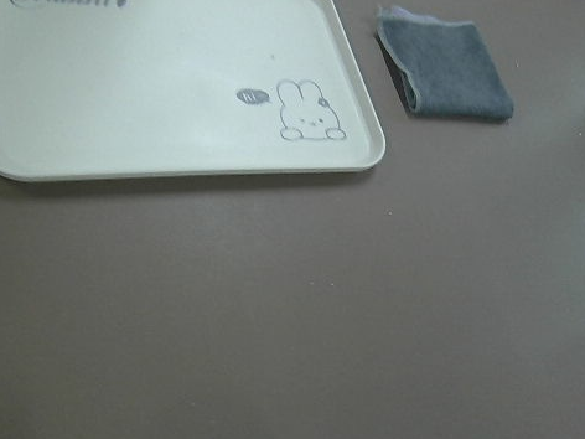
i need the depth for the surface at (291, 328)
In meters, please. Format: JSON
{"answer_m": 0.381}
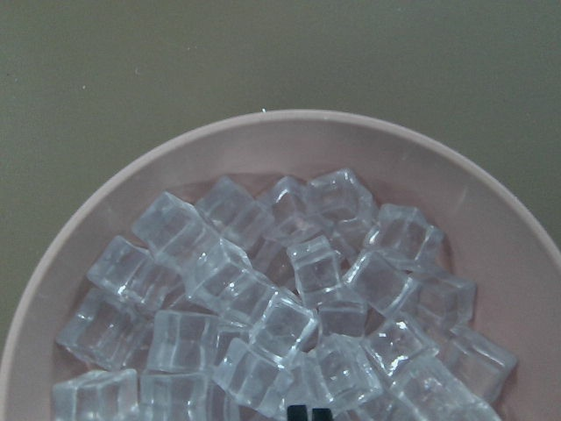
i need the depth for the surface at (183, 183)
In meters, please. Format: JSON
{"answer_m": 0.162}
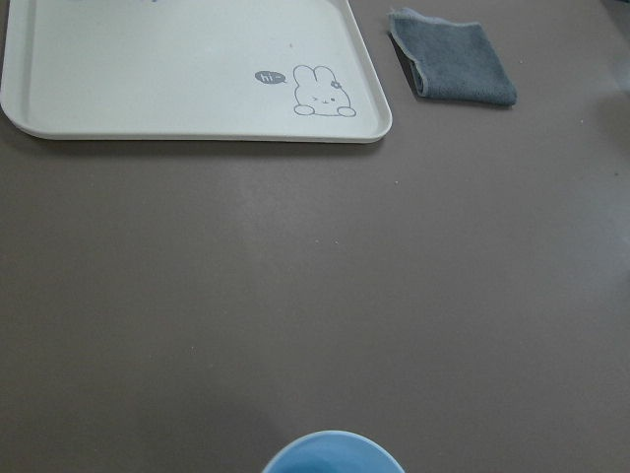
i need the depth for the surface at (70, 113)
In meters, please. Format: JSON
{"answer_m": 0.335}
